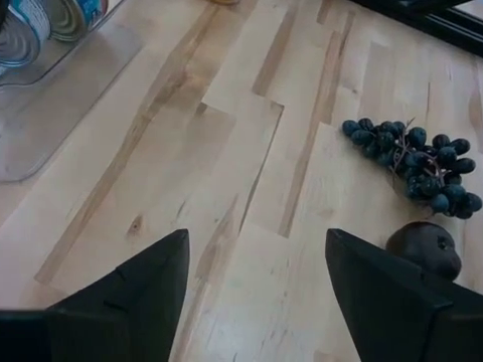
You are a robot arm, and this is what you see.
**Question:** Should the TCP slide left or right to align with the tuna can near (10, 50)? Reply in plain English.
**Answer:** It's left for the tuna can near (10, 50).

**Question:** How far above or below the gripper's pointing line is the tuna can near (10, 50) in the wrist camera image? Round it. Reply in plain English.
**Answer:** Looks like 3 in up.

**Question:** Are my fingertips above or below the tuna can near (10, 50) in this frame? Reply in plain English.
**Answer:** The fingertips appear below the tuna can near (10, 50) in the frame.

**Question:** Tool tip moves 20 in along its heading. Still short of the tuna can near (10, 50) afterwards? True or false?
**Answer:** False

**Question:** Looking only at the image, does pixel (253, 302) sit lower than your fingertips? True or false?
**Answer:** True.

